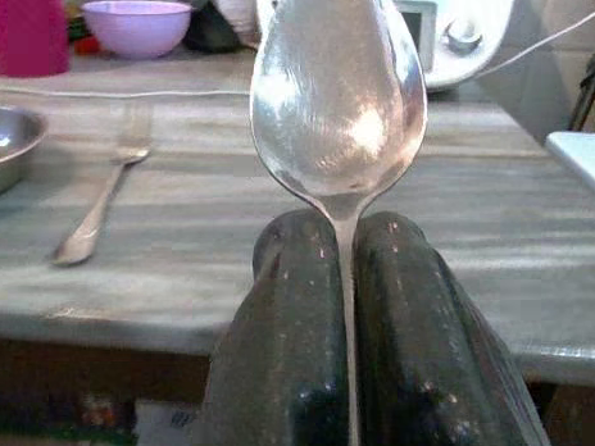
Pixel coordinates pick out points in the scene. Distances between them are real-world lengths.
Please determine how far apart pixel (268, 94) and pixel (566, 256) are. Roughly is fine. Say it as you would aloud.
twenty-four centimetres
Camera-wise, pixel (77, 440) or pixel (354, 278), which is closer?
pixel (354, 278)
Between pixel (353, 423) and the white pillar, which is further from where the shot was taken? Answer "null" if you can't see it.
null
